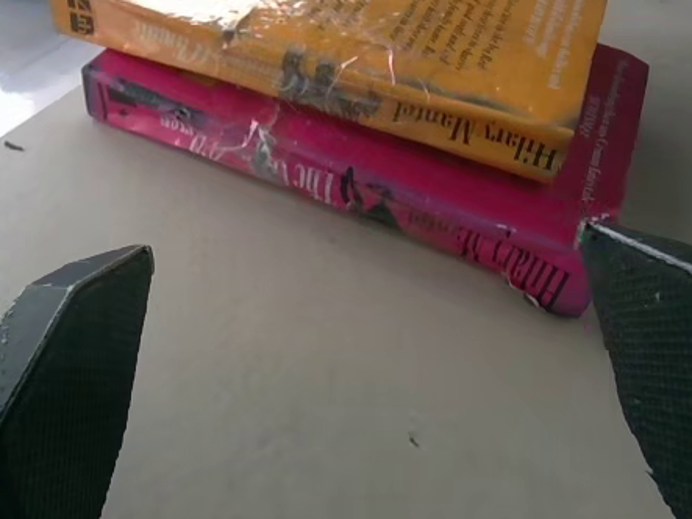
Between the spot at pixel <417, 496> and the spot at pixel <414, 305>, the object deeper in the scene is the spot at pixel <414, 305>.
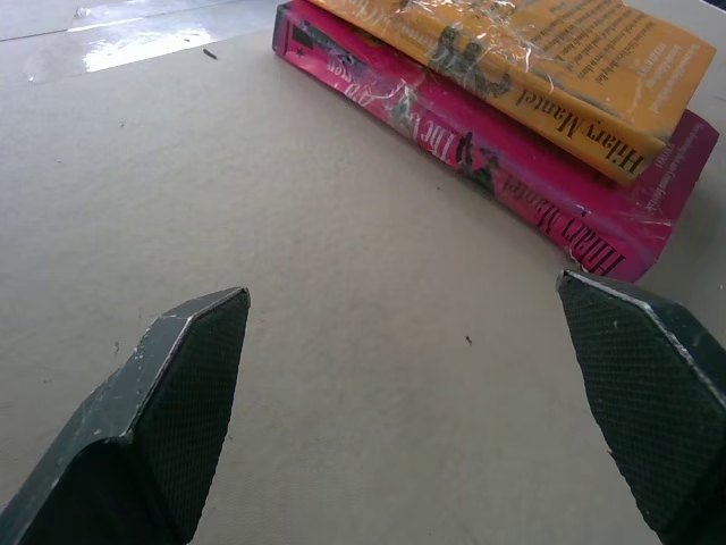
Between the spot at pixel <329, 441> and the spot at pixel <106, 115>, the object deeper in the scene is the spot at pixel <106, 115>.
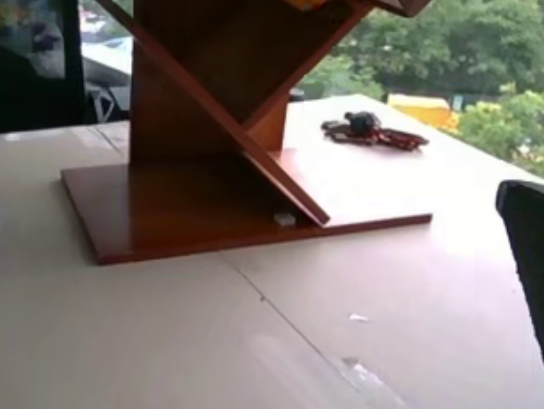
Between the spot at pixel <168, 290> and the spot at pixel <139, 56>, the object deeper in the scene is the spot at pixel <139, 56>.
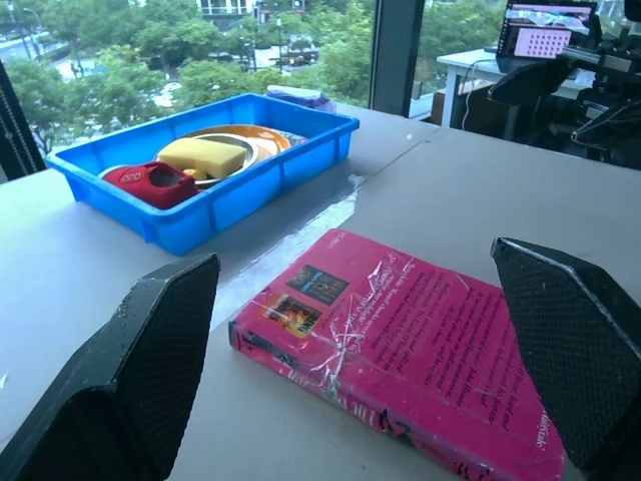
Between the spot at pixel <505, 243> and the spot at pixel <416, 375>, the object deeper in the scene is the spot at pixel <416, 375>.
